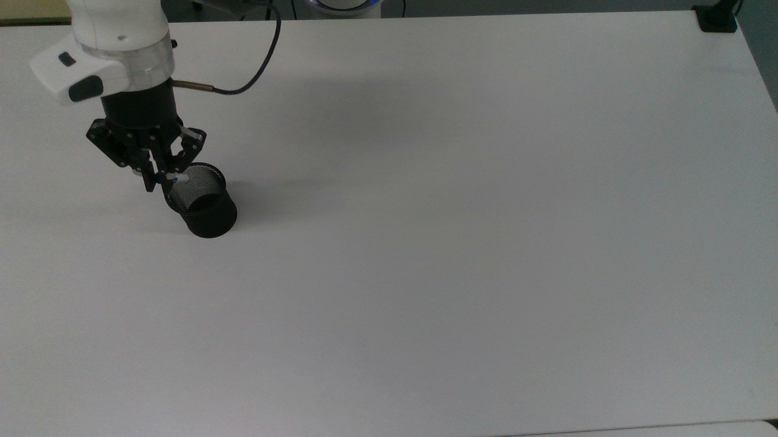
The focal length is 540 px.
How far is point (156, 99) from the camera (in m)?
0.571
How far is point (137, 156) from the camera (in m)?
0.641
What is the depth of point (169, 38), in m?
0.545
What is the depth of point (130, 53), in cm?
51.3
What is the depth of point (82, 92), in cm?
51.3
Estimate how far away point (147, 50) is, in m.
0.520
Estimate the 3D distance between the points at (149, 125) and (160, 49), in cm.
9.2
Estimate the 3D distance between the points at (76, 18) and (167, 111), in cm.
12.7
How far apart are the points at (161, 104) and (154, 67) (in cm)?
5.1
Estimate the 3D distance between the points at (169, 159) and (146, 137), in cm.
5.2
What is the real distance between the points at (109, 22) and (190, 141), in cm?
17.4
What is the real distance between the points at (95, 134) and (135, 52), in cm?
15.7
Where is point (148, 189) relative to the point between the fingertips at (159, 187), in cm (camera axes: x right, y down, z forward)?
-0.8, 0.2, -1.4
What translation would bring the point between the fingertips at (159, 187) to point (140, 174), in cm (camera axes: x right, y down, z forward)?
-1.2, -1.5, -2.8
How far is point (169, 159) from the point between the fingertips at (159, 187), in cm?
5.4
